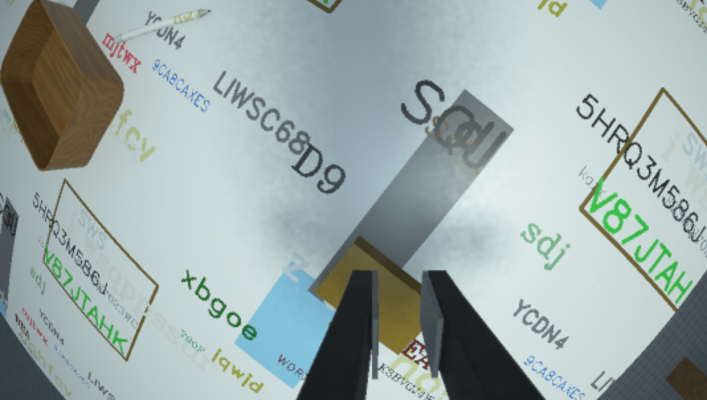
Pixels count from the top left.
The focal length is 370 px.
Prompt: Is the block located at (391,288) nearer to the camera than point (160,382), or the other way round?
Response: Pretty sure it's the block located at (391,288).

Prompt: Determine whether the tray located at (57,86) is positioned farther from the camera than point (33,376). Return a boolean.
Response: False

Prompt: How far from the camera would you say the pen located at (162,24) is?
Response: It's about 25.5cm away.

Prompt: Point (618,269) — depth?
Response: I'd estimate 21.8cm.

